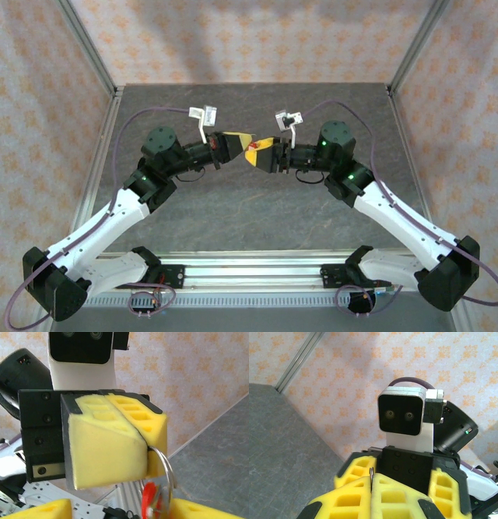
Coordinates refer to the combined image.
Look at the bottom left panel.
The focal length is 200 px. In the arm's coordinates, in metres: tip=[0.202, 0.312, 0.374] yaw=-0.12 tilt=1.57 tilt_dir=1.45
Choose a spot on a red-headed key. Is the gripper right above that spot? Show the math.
Red-headed key: at (151, 516)
Where the gripper would land: (121, 508)
Error right in the picture ≈ 0.017 m
Error up in the picture ≈ -0.017 m
Picture right, in the arm's axes = (cos(yaw), sin(yaw)) = (cos(-0.12), sin(-0.12)) = (0.993, -0.120)
Picture up, in the arm's axes = (-sin(yaw), cos(yaw)) = (0.120, 0.993)
Move = error right × picture right + error up × picture up = 0.017 × (0.993, -0.120) + (-0.017) × (0.120, 0.993) = (0.015, -0.019) m
New position = tip + move = (0.202, 0.312) + (0.015, -0.019) = (0.217, 0.293) m
Length of the move = √(0.015² + (-0.019)²) = 0.024 m
Lined up (within 0.02 m)? 0.024 ≥ 0.02, so no
